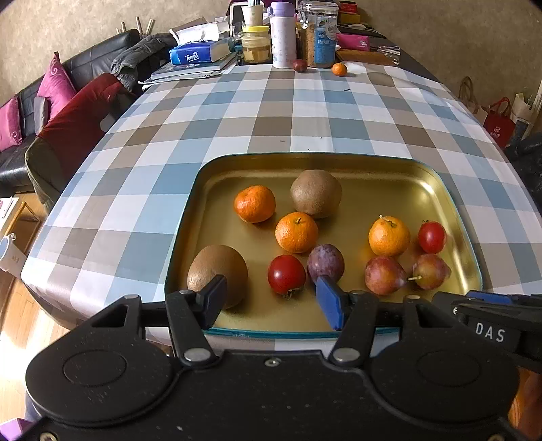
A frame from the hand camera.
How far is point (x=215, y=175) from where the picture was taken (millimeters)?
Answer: Approx. 323 mm
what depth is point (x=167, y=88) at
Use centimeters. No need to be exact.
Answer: Approx. 59 cm
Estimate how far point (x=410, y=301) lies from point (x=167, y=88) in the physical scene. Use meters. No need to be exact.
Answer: Approx. 0.73 m
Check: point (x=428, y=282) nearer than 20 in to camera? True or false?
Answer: True
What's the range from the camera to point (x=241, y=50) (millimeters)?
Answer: Approx. 724 mm
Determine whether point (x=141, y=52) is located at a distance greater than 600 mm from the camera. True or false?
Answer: True
